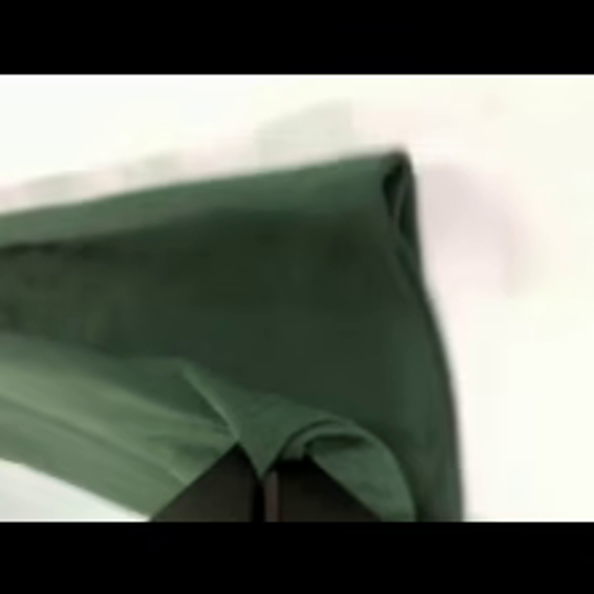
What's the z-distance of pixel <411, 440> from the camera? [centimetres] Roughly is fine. From the viewpoint of this photo, pixel <411, 440> is 21 cm away.
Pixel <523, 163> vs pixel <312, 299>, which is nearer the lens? Of pixel <523, 163> and pixel <312, 299>, the shallower in depth is pixel <523, 163>.
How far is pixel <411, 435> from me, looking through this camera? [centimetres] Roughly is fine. Measured from the camera, pixel <411, 435> is 21 cm away.
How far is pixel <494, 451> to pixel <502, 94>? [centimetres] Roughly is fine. The 3D distance between pixel <494, 451> and pixel <502, 94> comes to 11 cm.
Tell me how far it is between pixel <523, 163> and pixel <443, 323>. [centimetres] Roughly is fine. The distance from pixel <523, 163> to pixel <443, 323> is 5 cm.
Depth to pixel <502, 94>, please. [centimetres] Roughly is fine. The distance from the camera to pixel <502, 94> is 17 cm.
